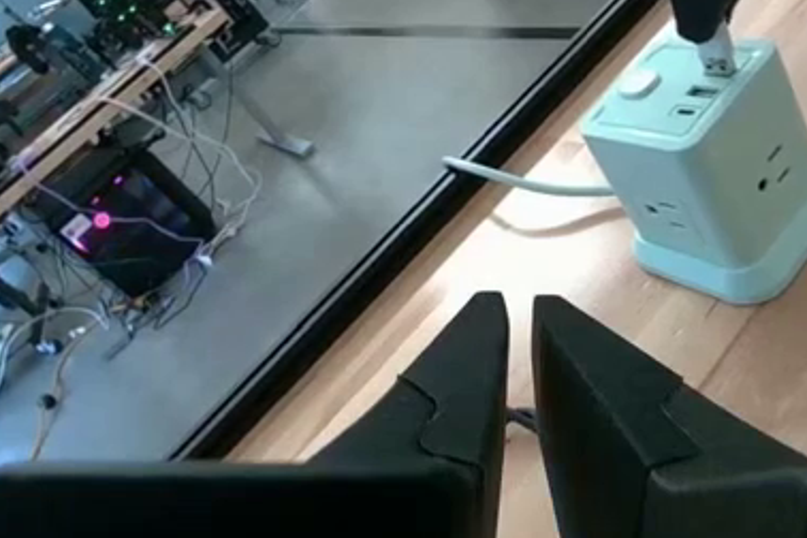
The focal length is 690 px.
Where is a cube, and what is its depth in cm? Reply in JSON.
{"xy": [720, 167], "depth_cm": 26.3}
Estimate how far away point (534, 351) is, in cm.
9.4
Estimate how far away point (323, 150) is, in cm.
314.6
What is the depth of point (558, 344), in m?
0.09
